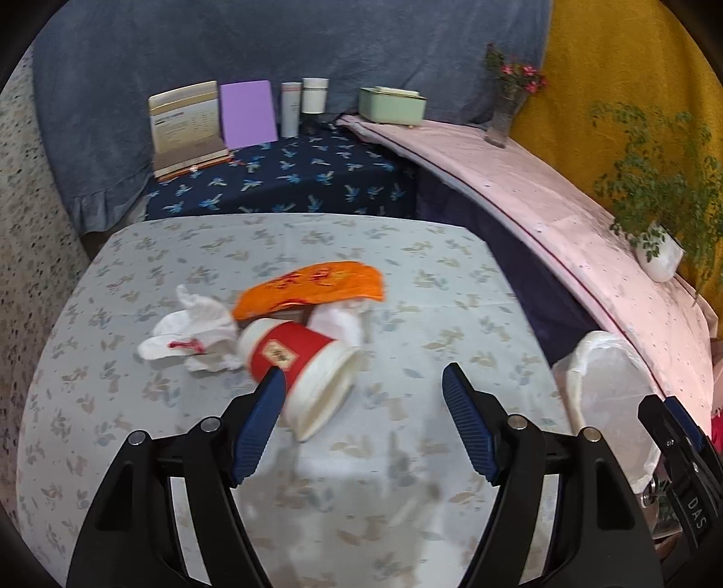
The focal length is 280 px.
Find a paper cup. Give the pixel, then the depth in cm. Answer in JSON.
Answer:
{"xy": [301, 377], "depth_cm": 18.3}

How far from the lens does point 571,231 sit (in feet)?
1.554

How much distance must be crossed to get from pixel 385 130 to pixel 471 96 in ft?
1.889

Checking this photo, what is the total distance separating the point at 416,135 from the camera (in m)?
0.727

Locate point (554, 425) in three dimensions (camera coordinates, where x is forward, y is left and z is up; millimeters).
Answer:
(219, -203, -140)

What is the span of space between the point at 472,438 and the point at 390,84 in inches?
42.05

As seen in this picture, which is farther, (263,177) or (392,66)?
(392,66)

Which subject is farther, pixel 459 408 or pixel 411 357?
pixel 411 357

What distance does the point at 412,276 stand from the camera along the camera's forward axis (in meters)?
0.348

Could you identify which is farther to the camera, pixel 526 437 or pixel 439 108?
pixel 439 108

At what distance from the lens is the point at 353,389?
0.781ft

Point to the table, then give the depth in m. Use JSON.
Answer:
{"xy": [407, 519], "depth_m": 0.163}

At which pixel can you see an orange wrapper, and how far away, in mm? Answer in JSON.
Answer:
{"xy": [311, 292], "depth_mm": 228}

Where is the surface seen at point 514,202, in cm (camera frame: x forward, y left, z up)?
(46.9, -29.9, 18.0)

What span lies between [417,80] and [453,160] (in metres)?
0.538

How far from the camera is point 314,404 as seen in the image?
0.594ft

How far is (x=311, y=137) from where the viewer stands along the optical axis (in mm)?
794

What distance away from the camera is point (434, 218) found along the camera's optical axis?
80.3cm

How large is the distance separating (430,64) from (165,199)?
3.206ft

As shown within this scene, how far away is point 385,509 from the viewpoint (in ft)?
0.552
